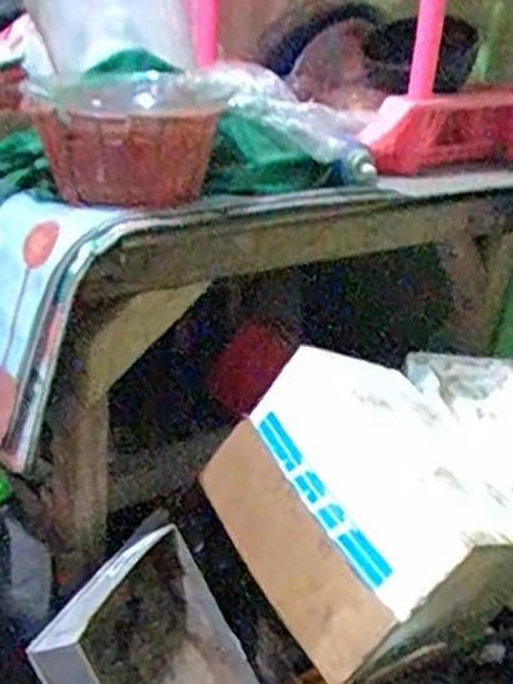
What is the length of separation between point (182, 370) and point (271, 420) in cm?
12.2

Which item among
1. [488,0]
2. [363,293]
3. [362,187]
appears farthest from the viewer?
[488,0]

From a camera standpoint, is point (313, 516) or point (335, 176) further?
point (335, 176)

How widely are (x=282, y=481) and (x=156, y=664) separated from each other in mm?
251

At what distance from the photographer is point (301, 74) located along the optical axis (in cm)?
111.9

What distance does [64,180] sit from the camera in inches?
30.32

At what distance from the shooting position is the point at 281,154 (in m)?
0.85

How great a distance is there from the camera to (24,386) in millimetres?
748

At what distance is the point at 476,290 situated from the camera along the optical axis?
1.13 m

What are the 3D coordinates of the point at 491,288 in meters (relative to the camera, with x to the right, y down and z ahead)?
(0.328, -0.074, 1.137)

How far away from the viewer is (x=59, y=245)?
0.73 m

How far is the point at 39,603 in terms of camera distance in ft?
2.48

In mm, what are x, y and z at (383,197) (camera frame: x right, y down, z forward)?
(142, -161, 907)

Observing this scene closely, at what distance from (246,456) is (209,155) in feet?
1.00

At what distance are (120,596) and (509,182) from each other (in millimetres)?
713

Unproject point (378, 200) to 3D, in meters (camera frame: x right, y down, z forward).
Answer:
(0.137, -0.159, 0.914)

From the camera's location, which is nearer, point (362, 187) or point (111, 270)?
point (111, 270)

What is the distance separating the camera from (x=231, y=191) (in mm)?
825

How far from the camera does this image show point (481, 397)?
43.21 inches

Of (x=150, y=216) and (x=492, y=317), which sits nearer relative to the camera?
(x=150, y=216)

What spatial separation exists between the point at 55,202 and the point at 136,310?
132 mm

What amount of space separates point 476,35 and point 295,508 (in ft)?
2.50

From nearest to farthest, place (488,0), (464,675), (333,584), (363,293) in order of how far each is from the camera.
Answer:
(333,584) < (464,675) < (363,293) < (488,0)
